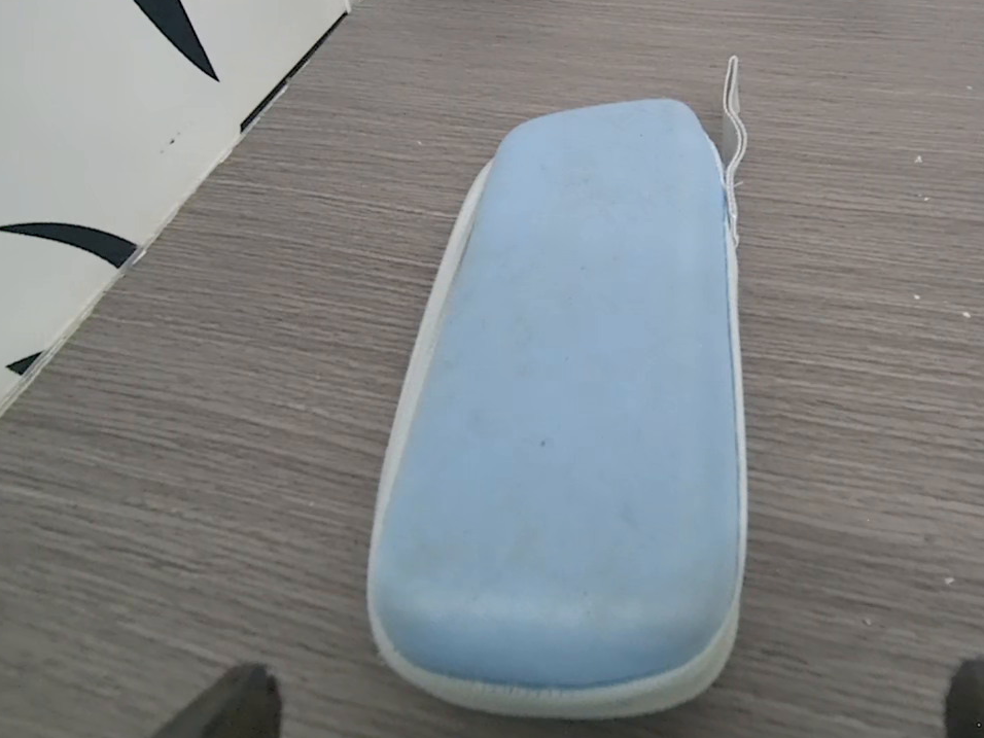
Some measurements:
The width across the blue oblong fabric pouch works out to 79 mm.
